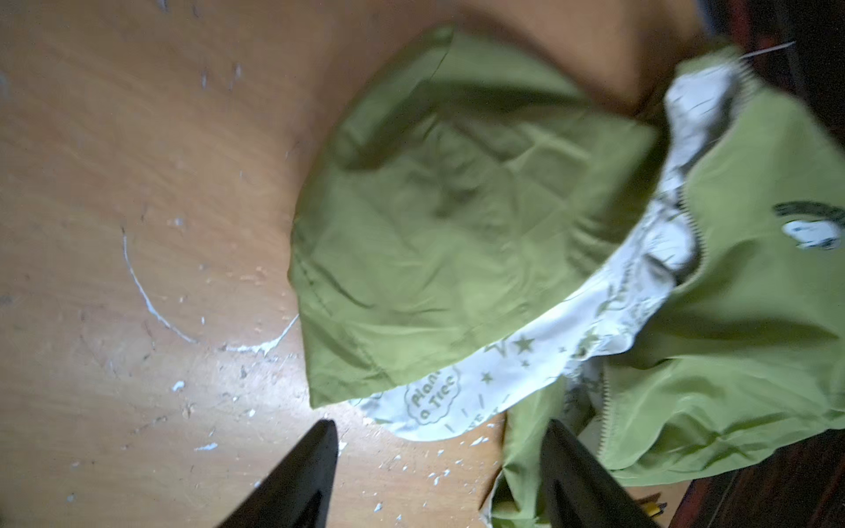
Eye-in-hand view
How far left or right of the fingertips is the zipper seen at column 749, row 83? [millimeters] 230 millimeters to the right
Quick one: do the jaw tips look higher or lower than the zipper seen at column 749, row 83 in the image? Lower
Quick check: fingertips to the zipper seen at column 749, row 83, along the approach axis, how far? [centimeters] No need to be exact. Approx. 18 centimeters
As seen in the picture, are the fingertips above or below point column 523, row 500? Above
